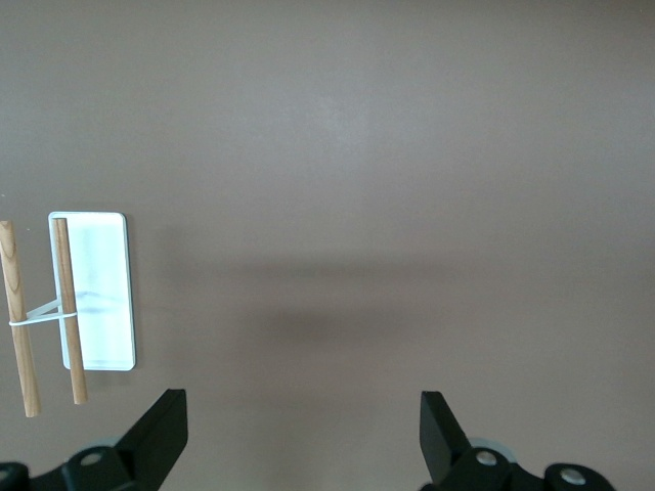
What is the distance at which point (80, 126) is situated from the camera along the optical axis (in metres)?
0.541

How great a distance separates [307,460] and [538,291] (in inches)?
17.44

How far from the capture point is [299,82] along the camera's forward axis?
1.740 feet

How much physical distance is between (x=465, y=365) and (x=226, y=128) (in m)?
0.490

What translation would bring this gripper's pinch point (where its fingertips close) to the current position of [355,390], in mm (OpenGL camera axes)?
(49, -153, -443)

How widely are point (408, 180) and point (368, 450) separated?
0.424m

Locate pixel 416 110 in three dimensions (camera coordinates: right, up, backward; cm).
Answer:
(11.6, 18.8, -53.6)

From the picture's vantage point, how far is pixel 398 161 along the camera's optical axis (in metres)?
0.548

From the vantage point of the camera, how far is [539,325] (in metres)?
0.588

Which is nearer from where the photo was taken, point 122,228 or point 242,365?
point 122,228

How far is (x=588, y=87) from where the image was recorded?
1.738 feet

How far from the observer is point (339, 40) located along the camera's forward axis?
521mm

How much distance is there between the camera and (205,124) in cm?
54.0

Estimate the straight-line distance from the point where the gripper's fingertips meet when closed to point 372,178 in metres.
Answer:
0.425

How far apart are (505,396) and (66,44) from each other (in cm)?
80.2

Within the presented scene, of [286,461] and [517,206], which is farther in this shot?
[286,461]

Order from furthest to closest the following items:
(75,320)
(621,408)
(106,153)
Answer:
(621,408)
(106,153)
(75,320)

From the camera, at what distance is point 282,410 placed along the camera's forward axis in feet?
2.014

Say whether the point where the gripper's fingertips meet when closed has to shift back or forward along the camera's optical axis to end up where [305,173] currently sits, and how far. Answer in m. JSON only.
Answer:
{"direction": "forward", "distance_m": 0.387}

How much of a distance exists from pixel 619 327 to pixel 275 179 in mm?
554

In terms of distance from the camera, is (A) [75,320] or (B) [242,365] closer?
(A) [75,320]

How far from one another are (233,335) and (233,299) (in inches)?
2.19

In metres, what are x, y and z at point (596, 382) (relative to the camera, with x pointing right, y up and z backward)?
(0.408, -0.203, -0.604)

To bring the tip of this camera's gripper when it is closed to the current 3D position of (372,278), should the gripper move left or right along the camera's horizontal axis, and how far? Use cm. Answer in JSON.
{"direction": "right", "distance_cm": 7.0}

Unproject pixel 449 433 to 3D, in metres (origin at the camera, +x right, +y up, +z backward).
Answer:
(0.036, -0.055, -0.118)

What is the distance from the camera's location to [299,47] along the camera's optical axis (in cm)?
52.3

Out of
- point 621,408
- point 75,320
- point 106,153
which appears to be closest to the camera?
point 75,320
